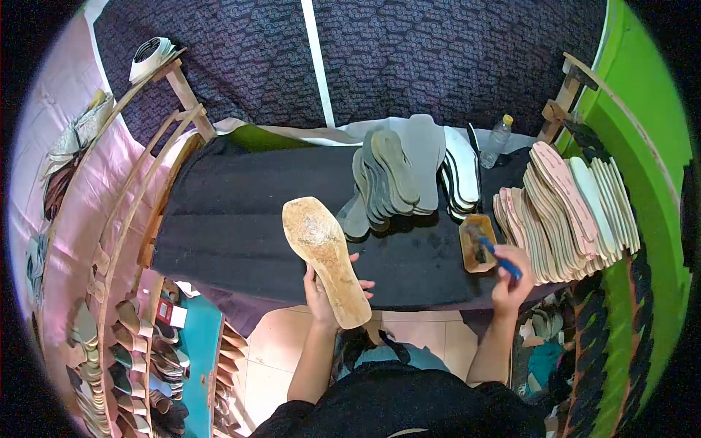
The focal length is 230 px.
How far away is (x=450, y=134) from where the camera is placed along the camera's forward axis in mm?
598

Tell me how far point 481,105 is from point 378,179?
547 millimetres

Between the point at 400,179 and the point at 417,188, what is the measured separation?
1.69 inches

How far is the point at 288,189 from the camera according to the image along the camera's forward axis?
0.639m

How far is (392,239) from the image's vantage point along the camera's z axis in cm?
51.7

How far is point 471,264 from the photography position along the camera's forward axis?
43.1cm

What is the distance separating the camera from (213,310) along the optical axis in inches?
27.77

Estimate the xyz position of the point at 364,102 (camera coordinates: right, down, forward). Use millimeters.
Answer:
(30, -404, 725)

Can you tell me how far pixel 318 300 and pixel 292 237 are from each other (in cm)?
11.1

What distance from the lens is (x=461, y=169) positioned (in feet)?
1.703

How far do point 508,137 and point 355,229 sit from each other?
506mm

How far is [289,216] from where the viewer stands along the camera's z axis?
0.375 m

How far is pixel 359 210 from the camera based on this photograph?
1.740 ft

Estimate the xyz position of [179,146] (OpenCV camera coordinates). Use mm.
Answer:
(-809, -321, 753)

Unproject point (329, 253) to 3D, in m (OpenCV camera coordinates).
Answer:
(-0.042, 0.059, 0.354)

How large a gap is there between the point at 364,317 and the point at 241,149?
760 millimetres

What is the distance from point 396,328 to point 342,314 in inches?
40.34

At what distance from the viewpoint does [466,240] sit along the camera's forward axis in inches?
17.54
